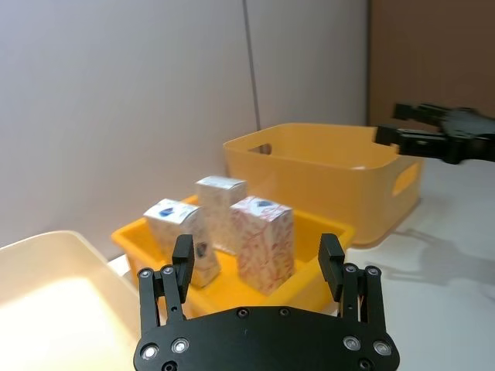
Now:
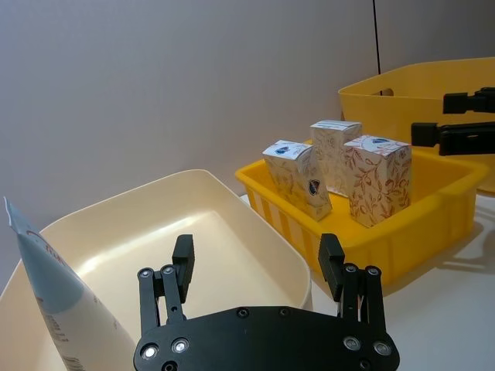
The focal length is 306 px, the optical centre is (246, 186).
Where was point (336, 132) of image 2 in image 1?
[222, 190]
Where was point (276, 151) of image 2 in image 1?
[160, 213]
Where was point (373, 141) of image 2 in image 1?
[258, 203]
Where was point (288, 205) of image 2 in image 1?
hidden
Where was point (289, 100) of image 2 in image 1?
[175, 152]
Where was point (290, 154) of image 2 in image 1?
[175, 217]
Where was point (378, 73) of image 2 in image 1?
[258, 127]
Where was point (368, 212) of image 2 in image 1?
[256, 274]
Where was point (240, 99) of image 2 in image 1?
[120, 149]
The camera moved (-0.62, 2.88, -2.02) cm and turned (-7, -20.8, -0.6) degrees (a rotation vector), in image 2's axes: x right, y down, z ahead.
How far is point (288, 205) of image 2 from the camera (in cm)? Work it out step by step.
In image 1: hidden, so can't triangulate
Depth ≈ 31.4 cm
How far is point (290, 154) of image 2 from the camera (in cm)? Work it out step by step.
In image 1: (175, 217)
Lens distortion: small
Corrected for the turn = (175, 217) rotated by (7, 20.8, 0.6) degrees = (288, 179)
Disparity in y = 179 - 154 = 25 px
Pixels from centre = 179 - 186 = -7 px
Depth = (focal length · move down - pixels from centre · move ahead) / disparity = (306 · 2.88 - (-7) · (-2.02)) / 25 = (881.28 - 14.14) / 25 = 867.14 / 25 = 34.7 cm
